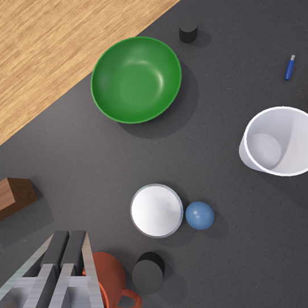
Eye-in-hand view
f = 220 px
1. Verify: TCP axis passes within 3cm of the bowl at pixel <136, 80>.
no
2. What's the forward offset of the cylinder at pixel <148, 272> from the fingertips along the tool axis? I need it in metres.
For the fingertips to be even with the cylinder at pixel <148, 272>, the arm must advance 0.162m.
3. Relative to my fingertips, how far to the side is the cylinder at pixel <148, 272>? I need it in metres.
With respect to the gripper tips, the lateral displacement of the cylinder at pixel <148, 272> is 0.055m to the right.
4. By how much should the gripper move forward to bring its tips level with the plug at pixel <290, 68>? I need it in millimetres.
Looking down the gripper's axis, the fingertips are behind the plug at pixel <290, 68> by 316mm.
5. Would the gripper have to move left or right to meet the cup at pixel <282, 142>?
The cup at pixel <282, 142> is positioned to the gripper's right.
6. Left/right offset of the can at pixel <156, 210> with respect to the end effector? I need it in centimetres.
The arm's lateral step to align the jaws with the can at pixel <156, 210> is 7.0cm to the right.
